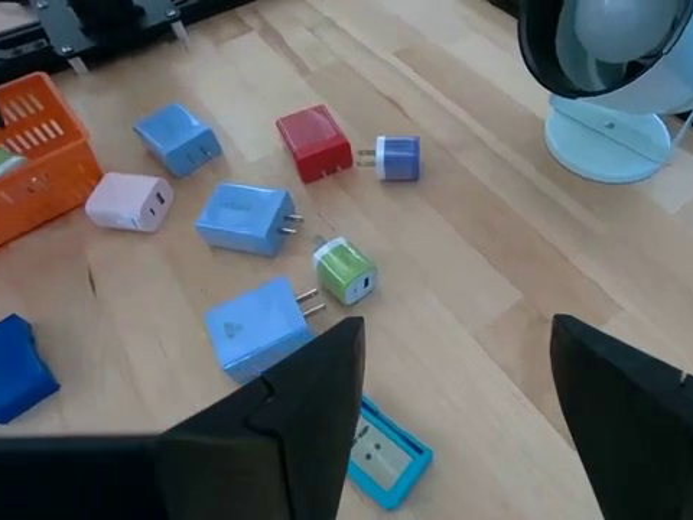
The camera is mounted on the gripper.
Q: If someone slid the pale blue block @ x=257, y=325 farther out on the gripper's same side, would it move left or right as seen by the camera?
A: left
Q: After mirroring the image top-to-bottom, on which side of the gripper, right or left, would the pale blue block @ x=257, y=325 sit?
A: left
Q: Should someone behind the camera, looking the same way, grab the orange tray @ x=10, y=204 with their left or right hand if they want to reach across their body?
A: right
